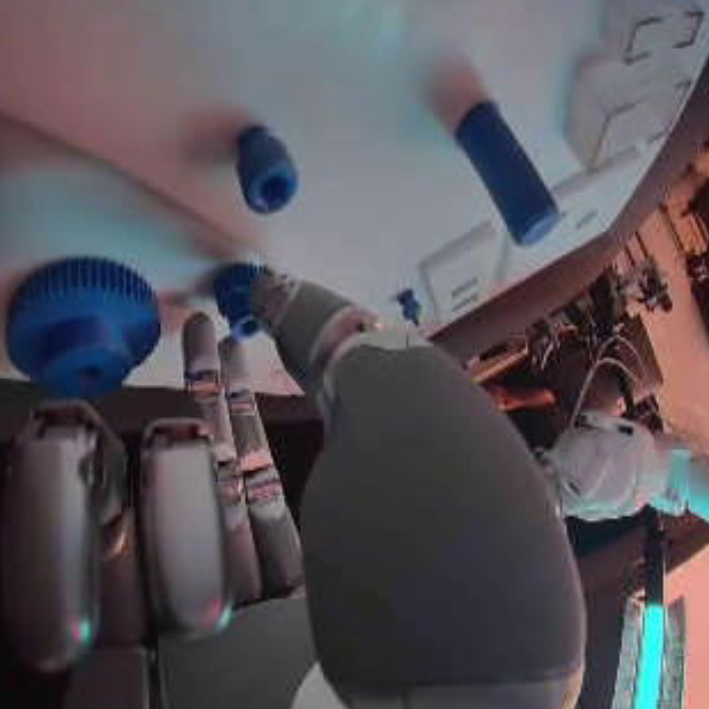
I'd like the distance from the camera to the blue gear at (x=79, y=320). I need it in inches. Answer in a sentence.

Relative to the camera, the blue gear at (x=79, y=320) sits at a depth of 3.1 in.

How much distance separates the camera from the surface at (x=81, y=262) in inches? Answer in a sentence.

The camera is separated from the surface at (x=81, y=262) by 3.0 in.

